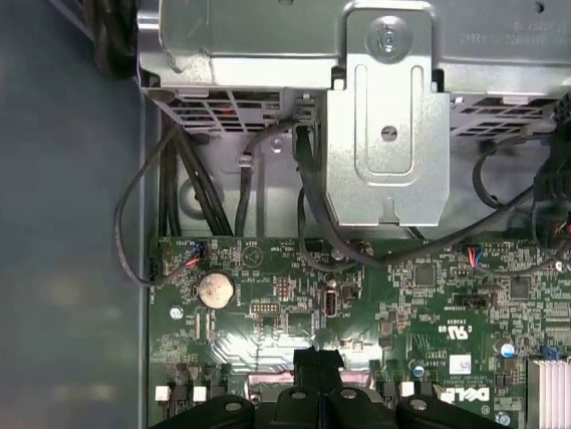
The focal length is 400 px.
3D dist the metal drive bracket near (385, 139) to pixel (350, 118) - 1.7 centimetres
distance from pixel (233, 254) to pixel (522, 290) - 17.6 centimetres
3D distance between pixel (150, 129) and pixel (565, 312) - 27.2 centimetres
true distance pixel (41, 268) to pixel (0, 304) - 2.1 centimetres
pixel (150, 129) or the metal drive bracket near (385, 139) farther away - pixel (150, 129)
